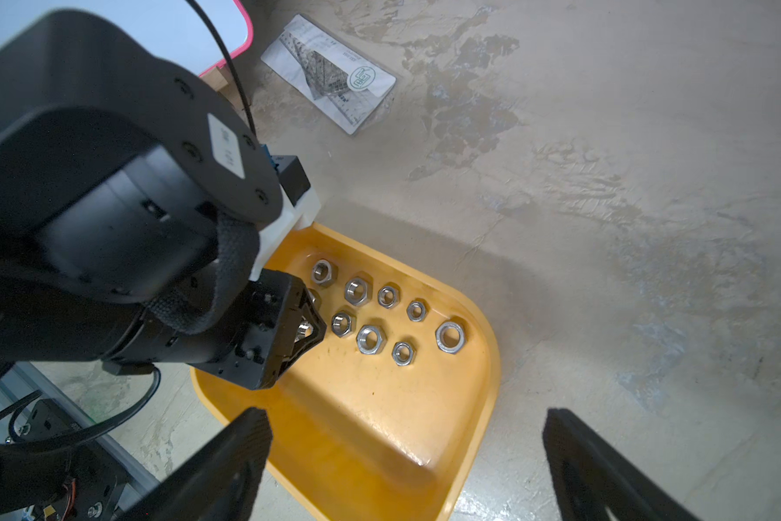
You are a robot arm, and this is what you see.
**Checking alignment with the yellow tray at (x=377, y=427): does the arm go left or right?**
left

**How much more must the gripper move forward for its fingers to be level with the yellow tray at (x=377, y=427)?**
4.3 inches

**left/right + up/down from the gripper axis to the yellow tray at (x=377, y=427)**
left 1.0 inches and down 5.9 inches

